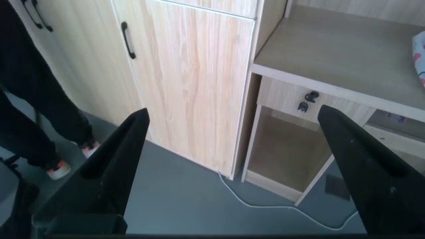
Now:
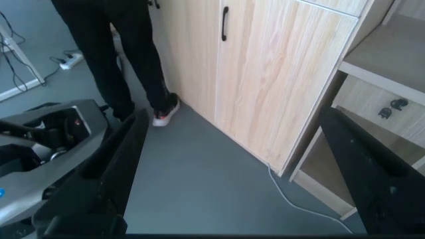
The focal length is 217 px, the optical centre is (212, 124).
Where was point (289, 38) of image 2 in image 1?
[197, 47]
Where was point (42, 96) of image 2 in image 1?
out of view
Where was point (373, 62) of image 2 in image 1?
[282, 59]
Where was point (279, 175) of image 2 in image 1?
[231, 179]
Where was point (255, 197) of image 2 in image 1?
[211, 209]
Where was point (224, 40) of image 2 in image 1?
[133, 57]
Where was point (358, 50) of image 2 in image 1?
[267, 48]
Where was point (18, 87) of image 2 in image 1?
out of view
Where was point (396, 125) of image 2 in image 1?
[315, 115]
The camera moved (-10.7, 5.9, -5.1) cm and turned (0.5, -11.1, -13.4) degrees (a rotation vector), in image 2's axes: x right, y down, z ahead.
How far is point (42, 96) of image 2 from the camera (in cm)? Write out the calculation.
Same point in image 1: out of view, so can't triangulate
Depth ≈ 128.4 cm
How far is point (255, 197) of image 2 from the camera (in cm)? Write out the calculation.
Same point in image 1: (211, 209)
Lens distortion: small
Without the rotation = (211, 209) rotated by (-0.5, 11.1, 13.4) degrees = (233, 214)
Parallax in x = 233 - 255 = -22 px
Pixels from centre = 233 - 212 = 21 px
Depth = (focal length * move right - pixels from centre * move ahead) / parallax = (217 * (-10.7) - 21 * (-5.1)) / (-22) = (-2321.9 - (-107.1)) / (-22) = -2214.8 / (-22) = 100.7 cm
